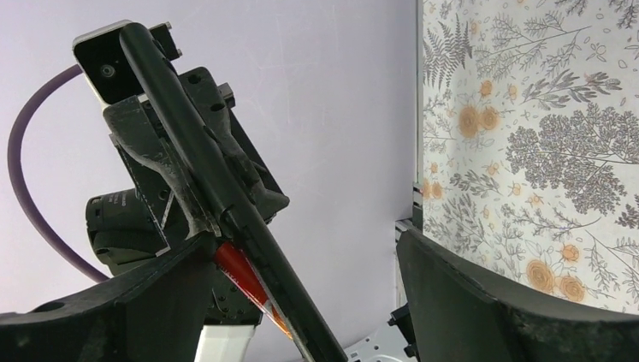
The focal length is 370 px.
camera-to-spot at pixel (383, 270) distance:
82.0 cm
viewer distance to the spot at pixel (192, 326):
11.5 cm
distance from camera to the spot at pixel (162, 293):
9.3 cm
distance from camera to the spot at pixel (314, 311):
11.7 cm
